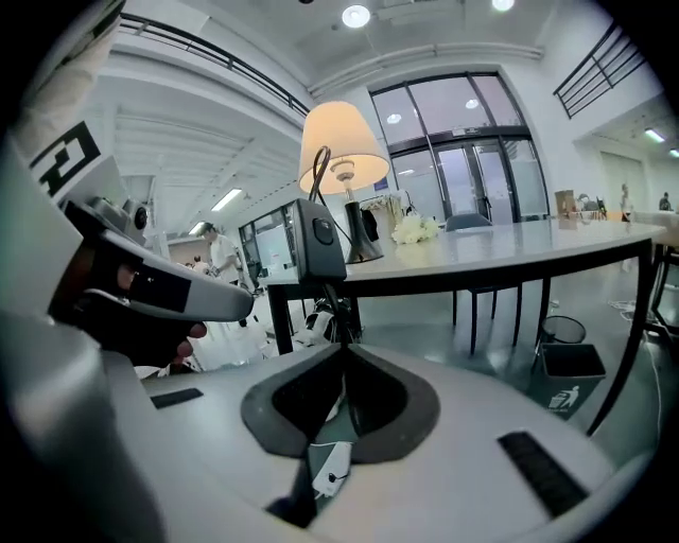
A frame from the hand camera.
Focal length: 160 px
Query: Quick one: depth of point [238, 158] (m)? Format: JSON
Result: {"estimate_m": 2.12}
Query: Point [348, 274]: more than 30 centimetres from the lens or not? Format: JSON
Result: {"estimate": false}
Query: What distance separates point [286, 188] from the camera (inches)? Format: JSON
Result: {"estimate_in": 160}
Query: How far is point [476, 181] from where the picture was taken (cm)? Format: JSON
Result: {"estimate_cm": 255}
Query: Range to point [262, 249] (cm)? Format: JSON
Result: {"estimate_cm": 515}
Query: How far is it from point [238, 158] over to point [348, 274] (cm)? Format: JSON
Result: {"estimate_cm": 317}
